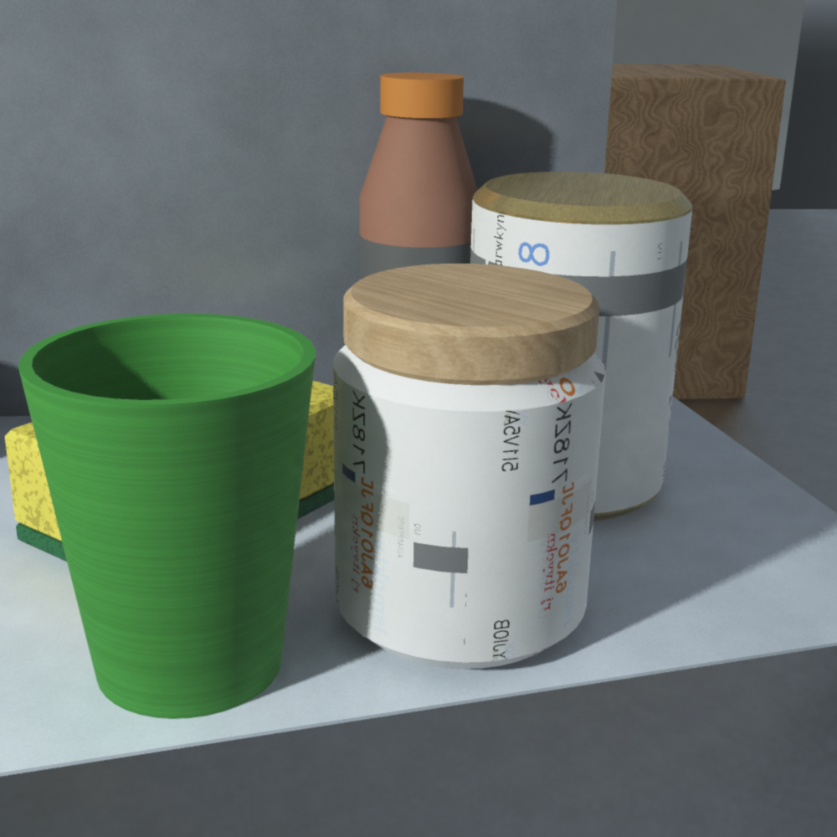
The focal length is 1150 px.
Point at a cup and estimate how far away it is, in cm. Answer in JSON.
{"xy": [176, 498], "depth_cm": 26.1}
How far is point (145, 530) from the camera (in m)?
0.26
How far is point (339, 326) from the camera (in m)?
0.48
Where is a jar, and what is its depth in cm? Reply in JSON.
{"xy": [465, 460], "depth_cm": 28.5}
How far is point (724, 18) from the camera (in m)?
5.14
